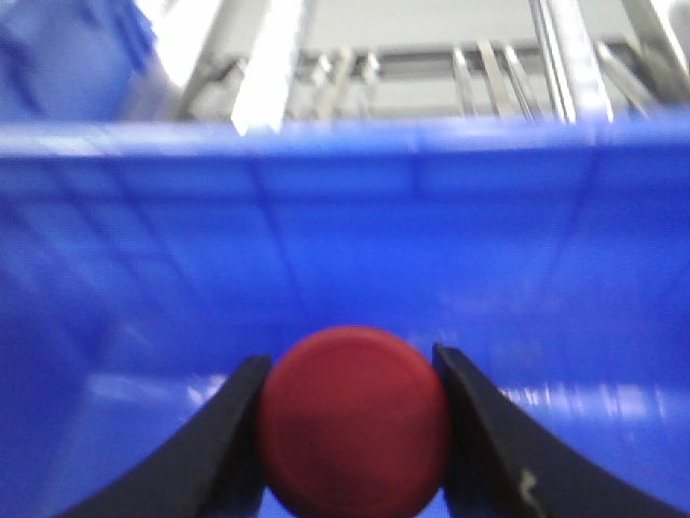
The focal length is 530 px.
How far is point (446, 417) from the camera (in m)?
0.099
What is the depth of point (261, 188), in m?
0.239
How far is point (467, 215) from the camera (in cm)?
24.3
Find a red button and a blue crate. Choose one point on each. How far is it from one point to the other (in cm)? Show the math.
Red button: pixel (356, 418), depth ~ 9.6 cm
Blue crate: pixel (168, 253), depth ~ 28.9 cm
Difference across the image ~ 10.0 cm
Depth difference = 28.9 - 9.6 = 19.3 cm
Total distance = sqrt(difference across the image**2 + depth difference**2) = sqrt(10.0**2 + 19.3**2) = 21.7 cm
